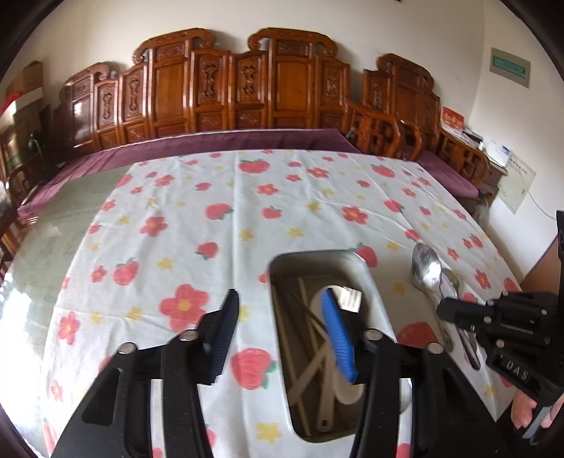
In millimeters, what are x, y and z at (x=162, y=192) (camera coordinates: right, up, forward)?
(-264, 106, 422)

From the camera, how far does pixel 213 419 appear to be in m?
0.157

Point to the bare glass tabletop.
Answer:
[60, 229]

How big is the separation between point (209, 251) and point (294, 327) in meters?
0.170

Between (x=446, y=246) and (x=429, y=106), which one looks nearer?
(x=446, y=246)

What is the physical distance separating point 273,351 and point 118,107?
1.488 meters

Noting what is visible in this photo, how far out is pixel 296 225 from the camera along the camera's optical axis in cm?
37.3

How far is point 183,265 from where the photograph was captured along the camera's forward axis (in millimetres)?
295

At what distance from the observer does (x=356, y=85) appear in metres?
1.056

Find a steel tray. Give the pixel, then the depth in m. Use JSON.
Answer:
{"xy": [282, 260], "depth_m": 0.257}

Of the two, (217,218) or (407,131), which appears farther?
(407,131)

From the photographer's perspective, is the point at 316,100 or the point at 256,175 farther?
the point at 316,100

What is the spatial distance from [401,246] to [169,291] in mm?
389

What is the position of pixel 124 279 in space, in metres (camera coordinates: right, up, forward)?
(-0.239, -0.060, 0.262)

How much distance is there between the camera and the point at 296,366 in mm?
209

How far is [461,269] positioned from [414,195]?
0.252 m

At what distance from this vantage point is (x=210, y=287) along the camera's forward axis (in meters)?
0.274

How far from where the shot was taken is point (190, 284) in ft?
0.900

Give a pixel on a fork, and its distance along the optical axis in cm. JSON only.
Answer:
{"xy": [351, 297], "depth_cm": 24.0}

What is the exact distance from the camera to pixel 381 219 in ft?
1.332
